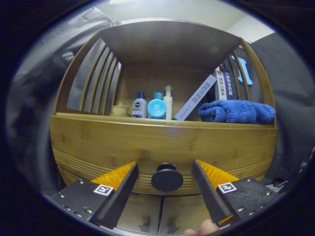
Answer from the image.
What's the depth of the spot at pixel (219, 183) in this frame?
70 mm.

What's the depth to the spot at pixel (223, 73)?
346 mm.

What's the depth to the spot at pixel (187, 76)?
530 mm.

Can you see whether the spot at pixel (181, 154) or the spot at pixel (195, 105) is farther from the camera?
The spot at pixel (195, 105).

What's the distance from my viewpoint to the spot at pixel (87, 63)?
528 mm.

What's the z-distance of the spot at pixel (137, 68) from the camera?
548 mm.

